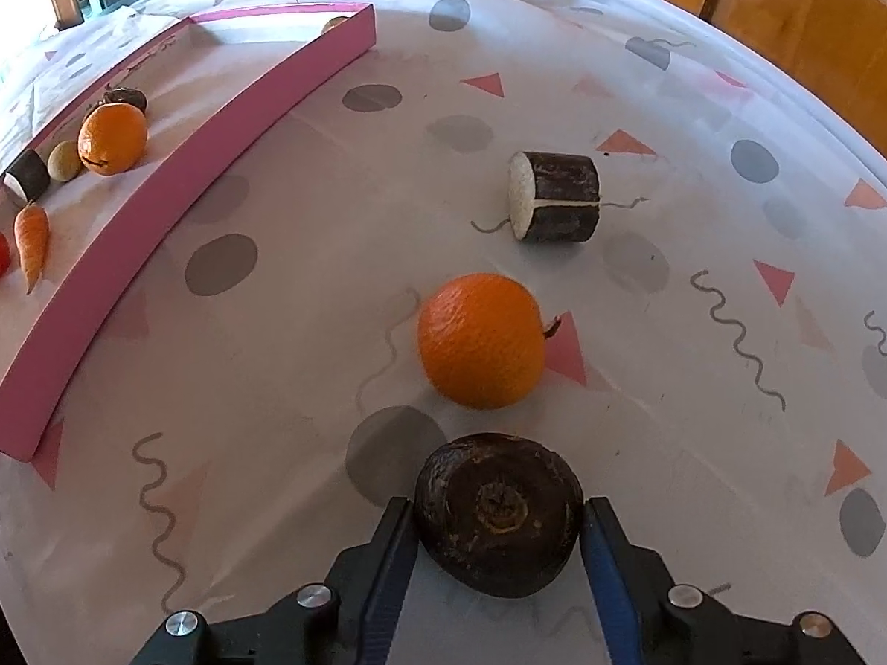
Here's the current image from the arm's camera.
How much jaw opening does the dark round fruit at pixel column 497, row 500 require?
4.2 centimeters
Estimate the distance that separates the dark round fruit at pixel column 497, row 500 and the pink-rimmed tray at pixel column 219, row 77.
30.1 centimeters
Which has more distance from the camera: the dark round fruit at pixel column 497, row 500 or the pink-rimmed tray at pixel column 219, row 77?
the pink-rimmed tray
